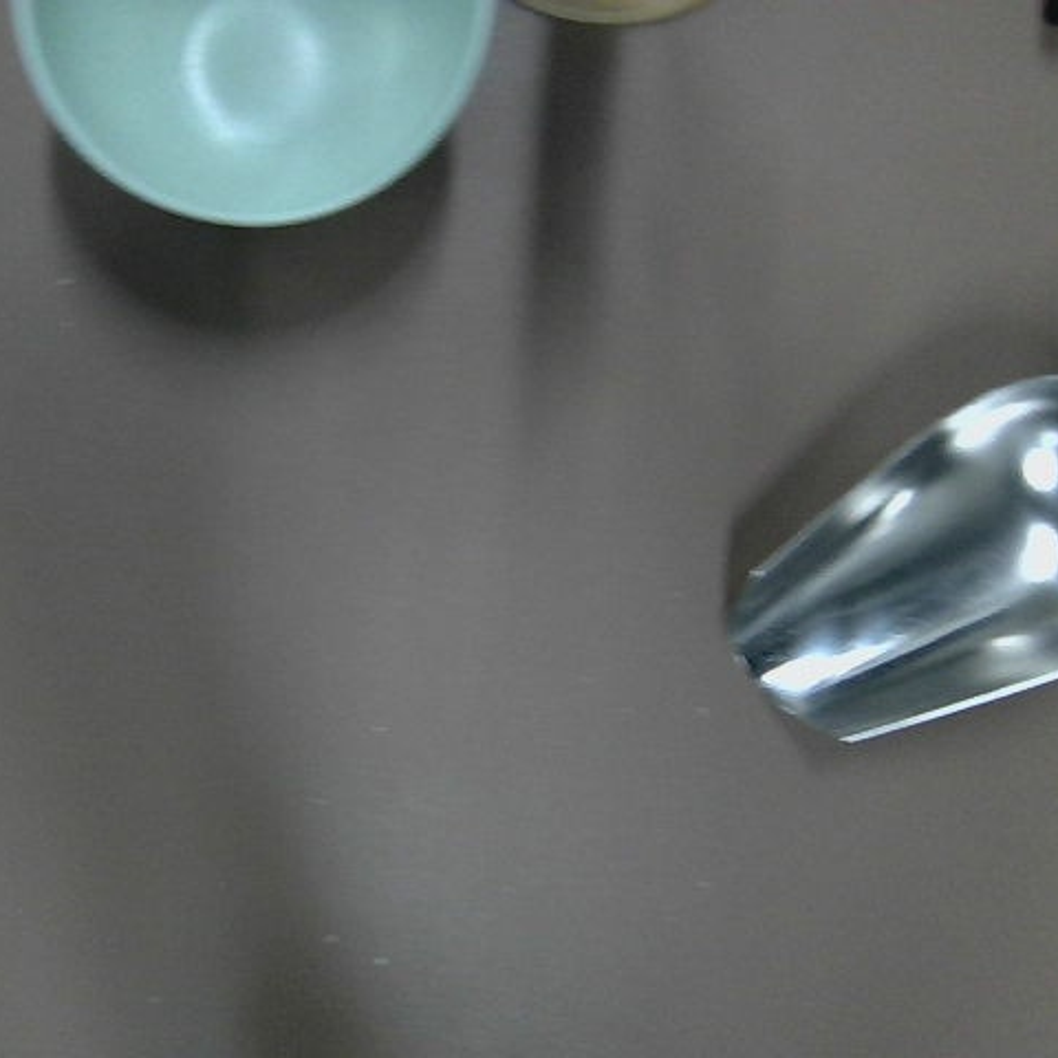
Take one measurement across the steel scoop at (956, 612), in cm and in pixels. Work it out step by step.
Real size ≈ 9.1 cm
Endpoints: (901, 449), (986, 702)
Apparent size = √((986 − 901)² + (702 − 449)²) = 267 px
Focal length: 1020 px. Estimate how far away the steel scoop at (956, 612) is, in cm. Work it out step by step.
Distance from the camera = focal length × real size / apparent size = 1020 × 9.1 / 267 = 34.8 cm
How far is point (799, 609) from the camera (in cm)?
34.9
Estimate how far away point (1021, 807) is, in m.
0.374
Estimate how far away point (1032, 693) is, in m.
0.372
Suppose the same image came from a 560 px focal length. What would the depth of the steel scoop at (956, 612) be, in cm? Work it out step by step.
Distance from the camera = focal length × real size / apparent size = 560 × 9.1 / 267 = 19.1 cm
